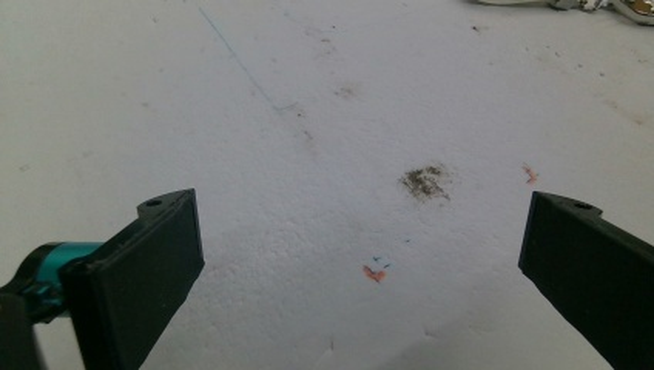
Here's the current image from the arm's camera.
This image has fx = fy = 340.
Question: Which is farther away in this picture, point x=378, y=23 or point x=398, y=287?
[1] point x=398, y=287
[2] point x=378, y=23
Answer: 2

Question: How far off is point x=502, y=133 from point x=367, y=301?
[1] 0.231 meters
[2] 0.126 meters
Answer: 2

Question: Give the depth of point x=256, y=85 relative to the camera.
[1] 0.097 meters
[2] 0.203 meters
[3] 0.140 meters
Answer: 2

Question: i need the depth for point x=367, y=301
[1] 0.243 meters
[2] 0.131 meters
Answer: 2

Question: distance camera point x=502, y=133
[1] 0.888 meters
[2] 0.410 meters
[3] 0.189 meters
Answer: 3

